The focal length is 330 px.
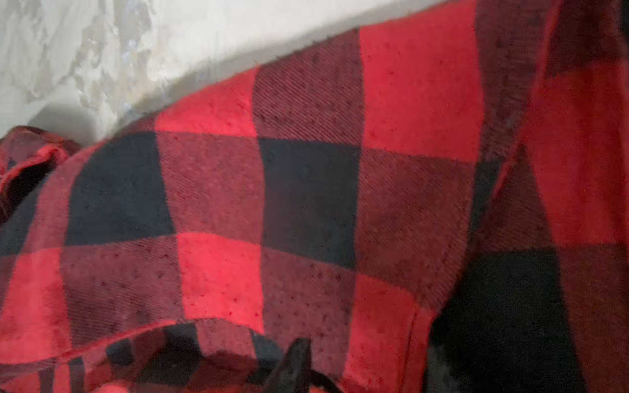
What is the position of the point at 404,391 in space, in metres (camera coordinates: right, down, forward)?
(0.026, 0.051, 0.094)

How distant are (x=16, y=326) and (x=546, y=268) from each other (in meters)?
0.199

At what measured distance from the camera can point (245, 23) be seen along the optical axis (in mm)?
142

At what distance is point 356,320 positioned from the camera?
0.100m

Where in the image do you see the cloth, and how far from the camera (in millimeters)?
(308,187), 103 millimeters

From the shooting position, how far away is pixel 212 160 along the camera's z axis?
0.392 ft

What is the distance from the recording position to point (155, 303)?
5.68 inches

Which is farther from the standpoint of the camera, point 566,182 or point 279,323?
point 279,323

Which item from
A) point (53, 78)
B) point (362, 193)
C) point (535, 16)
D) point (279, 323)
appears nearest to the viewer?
point (535, 16)

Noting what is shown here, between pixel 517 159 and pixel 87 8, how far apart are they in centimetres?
27.1

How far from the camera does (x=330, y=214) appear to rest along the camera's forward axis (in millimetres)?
101

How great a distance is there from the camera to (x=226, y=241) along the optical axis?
0.125 m

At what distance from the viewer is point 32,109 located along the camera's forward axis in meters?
0.313

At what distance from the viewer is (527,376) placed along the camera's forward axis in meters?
0.079

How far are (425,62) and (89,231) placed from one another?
0.460ft

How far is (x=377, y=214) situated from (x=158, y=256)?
3.56 inches

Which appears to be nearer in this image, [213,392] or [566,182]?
[566,182]

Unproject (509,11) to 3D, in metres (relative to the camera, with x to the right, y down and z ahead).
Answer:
(0.046, -0.041, 0.068)
